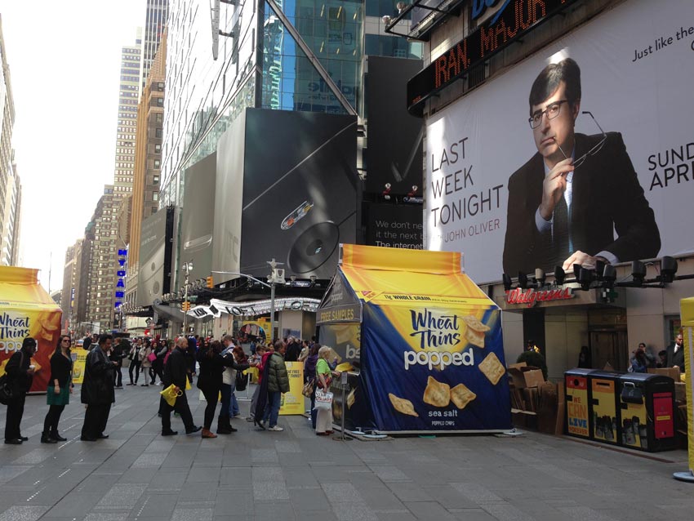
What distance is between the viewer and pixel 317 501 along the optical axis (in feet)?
23.6

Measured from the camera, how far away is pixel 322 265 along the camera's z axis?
52406mm

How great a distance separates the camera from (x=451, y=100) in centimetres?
2838

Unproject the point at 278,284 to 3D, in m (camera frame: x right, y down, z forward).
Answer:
(-5.42, 1.92, 51.88)

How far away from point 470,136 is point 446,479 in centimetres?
2014

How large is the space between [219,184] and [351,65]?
16002 mm

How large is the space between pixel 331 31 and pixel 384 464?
168 feet

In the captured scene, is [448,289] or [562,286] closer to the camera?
[448,289]

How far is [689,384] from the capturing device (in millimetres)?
9172

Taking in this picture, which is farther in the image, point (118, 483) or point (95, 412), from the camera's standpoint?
point (95, 412)

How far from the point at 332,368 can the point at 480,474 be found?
4909 millimetres

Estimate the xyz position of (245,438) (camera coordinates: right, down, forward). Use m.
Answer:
(-1.86, 3.24, 11.91)

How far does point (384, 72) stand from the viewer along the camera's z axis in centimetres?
5500

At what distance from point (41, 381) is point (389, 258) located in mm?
12012

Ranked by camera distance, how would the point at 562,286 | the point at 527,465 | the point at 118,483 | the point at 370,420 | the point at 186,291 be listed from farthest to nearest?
the point at 186,291, the point at 562,286, the point at 370,420, the point at 527,465, the point at 118,483

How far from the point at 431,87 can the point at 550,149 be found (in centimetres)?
873

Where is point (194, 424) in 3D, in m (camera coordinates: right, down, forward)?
(-3.11, 3.34, 13.30)

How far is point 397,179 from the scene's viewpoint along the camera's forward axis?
54.5 metres

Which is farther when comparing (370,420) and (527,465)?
(370,420)

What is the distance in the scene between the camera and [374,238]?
2105 inches

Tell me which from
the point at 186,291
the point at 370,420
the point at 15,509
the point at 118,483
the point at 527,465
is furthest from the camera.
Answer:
the point at 186,291

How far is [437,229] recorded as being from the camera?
94.4 ft

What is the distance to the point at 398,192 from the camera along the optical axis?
5450 centimetres
